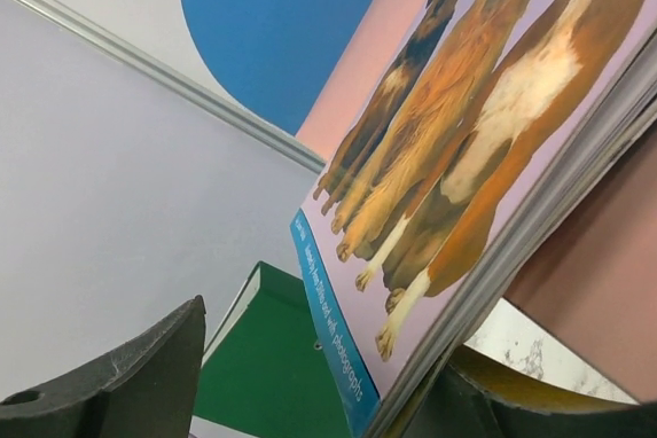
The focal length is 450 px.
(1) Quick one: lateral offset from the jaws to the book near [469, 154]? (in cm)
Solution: 4.3 cm to the right
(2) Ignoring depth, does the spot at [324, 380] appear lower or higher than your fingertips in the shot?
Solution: lower
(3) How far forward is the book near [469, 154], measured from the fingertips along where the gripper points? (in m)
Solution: 0.005 m
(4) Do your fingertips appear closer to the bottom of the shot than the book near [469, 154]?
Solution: yes
